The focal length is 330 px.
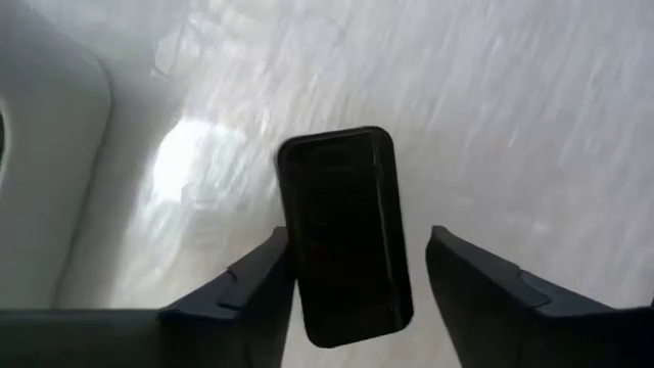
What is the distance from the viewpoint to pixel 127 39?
0.146 metres

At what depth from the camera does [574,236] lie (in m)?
0.196

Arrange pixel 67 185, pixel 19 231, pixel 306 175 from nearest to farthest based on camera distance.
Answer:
pixel 306 175 → pixel 19 231 → pixel 67 185

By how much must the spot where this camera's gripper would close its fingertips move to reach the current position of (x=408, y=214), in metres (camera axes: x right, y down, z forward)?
(0.032, -0.006, 0.067)

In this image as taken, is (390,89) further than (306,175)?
Yes

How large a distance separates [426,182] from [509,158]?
5.1 centimetres

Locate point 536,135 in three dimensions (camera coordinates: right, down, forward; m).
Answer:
(0.118, -0.031, 0.187)

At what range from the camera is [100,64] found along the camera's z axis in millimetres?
145

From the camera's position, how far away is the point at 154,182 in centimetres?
15.3

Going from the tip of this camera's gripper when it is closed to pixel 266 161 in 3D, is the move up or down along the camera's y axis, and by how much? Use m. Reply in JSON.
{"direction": "up", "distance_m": 0.033}

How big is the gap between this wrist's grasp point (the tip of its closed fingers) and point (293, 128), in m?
0.077

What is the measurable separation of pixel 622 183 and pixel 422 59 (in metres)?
0.148

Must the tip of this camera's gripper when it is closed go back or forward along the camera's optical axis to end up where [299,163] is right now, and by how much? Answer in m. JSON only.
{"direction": "back", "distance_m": 0.021}

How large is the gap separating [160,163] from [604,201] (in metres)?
0.249

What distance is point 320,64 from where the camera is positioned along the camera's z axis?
162 millimetres

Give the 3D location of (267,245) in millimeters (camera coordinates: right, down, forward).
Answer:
(-17, 15, 89)

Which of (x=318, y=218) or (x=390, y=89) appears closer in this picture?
(x=318, y=218)

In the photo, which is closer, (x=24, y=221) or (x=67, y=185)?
(x=24, y=221)

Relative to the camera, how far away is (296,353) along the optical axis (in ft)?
0.563

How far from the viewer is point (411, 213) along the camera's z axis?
0.177m

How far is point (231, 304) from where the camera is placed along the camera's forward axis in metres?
0.060

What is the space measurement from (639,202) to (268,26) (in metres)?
0.241

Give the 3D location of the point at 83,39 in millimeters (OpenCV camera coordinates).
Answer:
(-108, -65, 143)

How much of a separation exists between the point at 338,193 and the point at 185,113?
100 mm

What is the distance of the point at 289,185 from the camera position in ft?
0.293

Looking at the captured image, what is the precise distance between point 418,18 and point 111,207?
175mm

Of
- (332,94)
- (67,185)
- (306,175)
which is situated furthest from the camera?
(332,94)
